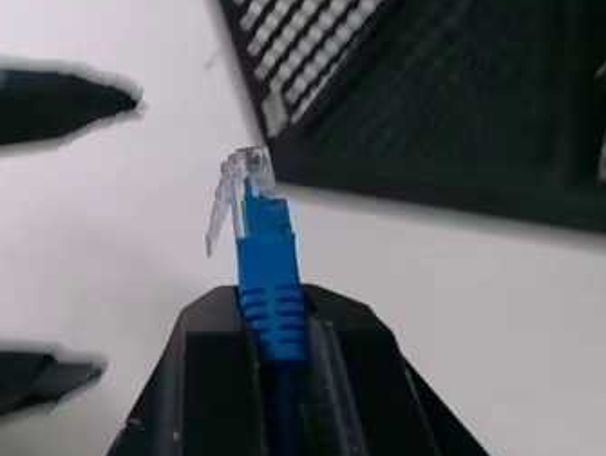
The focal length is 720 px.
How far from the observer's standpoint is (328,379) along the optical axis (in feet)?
0.232

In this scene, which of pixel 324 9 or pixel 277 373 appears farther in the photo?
pixel 324 9

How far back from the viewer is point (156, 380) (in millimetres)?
73

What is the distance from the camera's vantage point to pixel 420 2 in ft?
0.775

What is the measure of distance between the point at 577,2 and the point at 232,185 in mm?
153

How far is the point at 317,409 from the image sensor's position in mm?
72

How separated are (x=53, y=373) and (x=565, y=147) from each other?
0.591ft

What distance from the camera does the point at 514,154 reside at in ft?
0.860

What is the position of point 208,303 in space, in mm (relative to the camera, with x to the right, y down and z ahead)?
(-11, 9, 85)

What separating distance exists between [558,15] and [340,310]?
0.172 meters

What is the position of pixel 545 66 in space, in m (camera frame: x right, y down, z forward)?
(0.074, -0.050, 0.236)

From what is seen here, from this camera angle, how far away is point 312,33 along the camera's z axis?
0.258 m

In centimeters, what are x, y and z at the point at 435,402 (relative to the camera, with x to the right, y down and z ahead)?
(1.3, 1.8, 7.4)

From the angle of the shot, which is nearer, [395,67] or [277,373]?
[277,373]

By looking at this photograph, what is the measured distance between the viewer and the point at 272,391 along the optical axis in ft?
0.255

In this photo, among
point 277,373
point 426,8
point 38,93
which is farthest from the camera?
point 426,8

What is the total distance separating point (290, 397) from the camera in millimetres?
77

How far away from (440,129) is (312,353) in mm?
201

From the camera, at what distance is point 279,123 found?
0.957 feet

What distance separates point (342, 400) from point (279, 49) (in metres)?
0.217

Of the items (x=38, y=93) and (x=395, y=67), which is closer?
(x=38, y=93)

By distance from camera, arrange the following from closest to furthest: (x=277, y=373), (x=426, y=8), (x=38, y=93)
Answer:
(x=277, y=373)
(x=38, y=93)
(x=426, y=8)
